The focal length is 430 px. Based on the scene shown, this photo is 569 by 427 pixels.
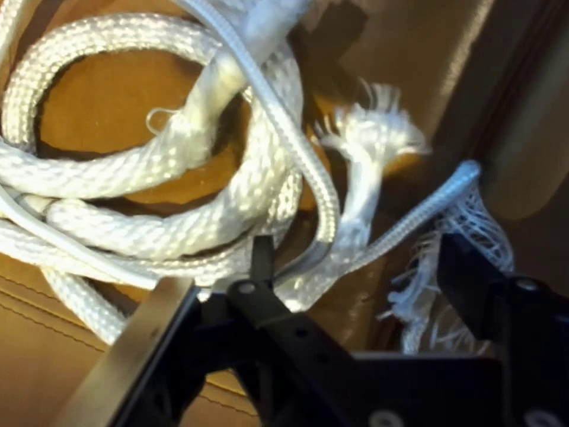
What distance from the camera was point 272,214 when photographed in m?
0.174

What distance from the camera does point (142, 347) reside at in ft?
0.317

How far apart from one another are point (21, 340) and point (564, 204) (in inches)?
9.44

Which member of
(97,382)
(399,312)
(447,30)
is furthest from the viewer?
(399,312)

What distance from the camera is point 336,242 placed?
0.165 metres

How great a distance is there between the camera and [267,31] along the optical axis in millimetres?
139

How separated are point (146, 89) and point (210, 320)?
11.5cm

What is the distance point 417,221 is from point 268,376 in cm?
9.0

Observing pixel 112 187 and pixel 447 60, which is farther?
pixel 112 187

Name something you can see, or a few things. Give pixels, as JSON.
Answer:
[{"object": "thin cord", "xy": [423, 213]}]

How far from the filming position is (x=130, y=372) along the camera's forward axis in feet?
0.291

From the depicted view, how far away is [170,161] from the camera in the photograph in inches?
6.77

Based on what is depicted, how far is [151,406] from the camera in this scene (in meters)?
0.084

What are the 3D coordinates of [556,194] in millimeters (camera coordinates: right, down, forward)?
(101, -7, 161)

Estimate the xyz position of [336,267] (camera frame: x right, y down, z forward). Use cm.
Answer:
(2.0, 2.1, 16.7)

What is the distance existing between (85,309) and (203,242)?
2.83 inches

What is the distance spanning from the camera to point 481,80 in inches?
6.08

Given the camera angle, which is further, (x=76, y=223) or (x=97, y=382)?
(x=76, y=223)
